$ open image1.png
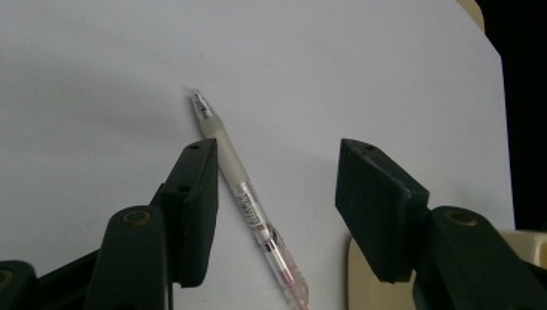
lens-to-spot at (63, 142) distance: 13.0 cm.
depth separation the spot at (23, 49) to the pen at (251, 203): 5.2 cm.
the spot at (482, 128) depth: 46.7 cm.
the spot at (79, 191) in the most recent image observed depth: 13.2 cm.
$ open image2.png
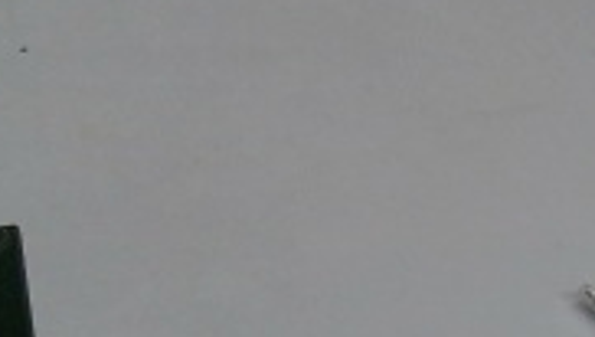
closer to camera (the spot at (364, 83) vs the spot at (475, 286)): The spot at (475, 286).
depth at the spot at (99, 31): 32.2 cm.
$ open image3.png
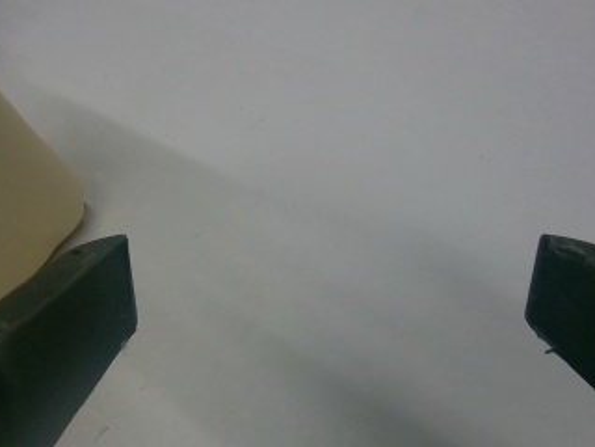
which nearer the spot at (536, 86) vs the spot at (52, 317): The spot at (52, 317).
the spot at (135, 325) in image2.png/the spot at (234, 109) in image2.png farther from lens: The spot at (234, 109) in image2.png.
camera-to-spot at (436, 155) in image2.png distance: 27.9 cm.
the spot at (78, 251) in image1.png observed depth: 12.8 cm.
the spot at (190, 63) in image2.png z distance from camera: 31.0 cm.
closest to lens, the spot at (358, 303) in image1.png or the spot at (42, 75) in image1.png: The spot at (42, 75) in image1.png.
